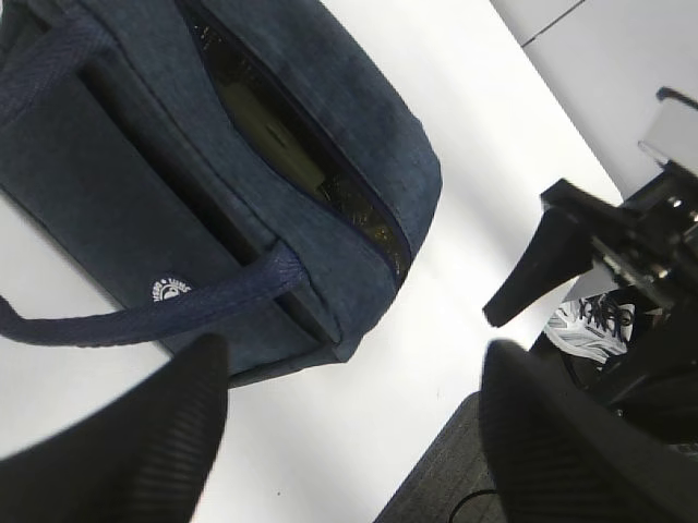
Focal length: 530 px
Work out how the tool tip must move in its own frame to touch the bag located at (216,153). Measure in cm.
5.6 cm left, 3.0 cm up, 11.2 cm forward
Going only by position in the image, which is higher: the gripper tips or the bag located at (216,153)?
the bag located at (216,153)
